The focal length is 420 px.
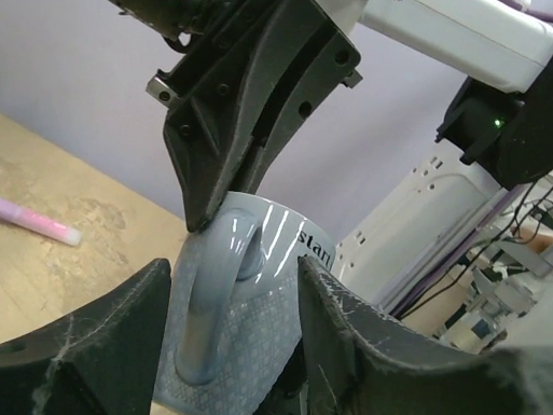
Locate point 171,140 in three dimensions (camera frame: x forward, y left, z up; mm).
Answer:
(210, 53, 34)

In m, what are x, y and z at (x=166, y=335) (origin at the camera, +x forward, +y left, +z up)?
(0.159, 0.042, -0.049)

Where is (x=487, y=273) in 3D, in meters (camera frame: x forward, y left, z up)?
(0.842, -0.414, -0.129)

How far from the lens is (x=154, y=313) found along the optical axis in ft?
0.398

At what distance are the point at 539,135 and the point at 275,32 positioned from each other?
0.282 metres

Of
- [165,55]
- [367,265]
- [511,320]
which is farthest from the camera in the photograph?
[511,320]

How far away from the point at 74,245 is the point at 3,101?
34.2cm

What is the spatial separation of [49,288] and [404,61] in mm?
572

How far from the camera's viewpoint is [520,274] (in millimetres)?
850

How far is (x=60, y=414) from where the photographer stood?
6.2 centimetres

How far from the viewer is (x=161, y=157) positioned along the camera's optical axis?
0.701m

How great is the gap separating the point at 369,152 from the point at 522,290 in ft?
1.464

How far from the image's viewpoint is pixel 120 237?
0.563 metres

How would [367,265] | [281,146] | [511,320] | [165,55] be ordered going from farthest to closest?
1. [511,320]
2. [165,55]
3. [367,265]
4. [281,146]

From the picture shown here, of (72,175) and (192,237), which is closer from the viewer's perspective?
(192,237)

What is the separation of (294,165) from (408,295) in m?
0.322

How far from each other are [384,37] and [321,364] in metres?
0.619

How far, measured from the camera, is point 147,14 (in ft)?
0.827

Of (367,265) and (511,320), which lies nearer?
(367,265)

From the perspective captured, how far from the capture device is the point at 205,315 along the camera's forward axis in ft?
0.459

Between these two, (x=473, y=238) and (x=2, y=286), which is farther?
(x=473, y=238)

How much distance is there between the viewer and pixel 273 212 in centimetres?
17.3

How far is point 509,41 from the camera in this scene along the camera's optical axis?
0.328m
